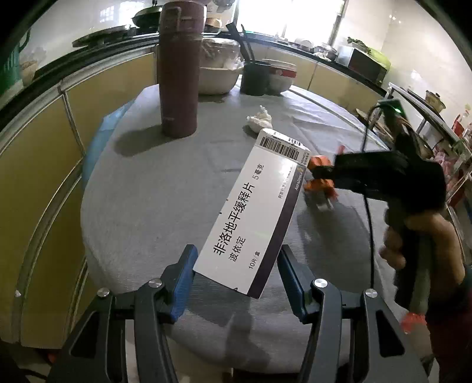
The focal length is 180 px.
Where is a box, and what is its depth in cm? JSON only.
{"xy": [239, 252], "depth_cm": 10.2}
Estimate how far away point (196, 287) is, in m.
0.153
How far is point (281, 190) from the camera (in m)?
0.118
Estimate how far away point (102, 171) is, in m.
0.210
